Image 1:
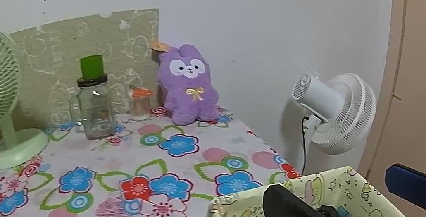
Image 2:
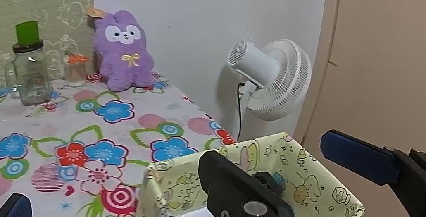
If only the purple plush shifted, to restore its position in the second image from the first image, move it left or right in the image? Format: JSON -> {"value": "left"}
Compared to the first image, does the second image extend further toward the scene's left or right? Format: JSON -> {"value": "right"}
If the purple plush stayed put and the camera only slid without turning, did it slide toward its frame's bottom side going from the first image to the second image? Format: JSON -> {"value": "yes"}
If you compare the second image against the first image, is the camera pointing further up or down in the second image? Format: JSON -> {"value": "down"}
